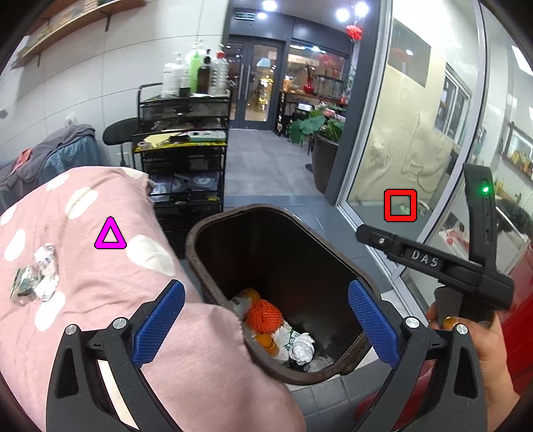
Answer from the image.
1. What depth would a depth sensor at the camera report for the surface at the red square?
Maybe 1796 mm.
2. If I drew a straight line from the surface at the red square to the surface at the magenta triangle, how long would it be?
About 2248 mm apart.
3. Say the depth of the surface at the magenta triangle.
Depth: 204 mm.
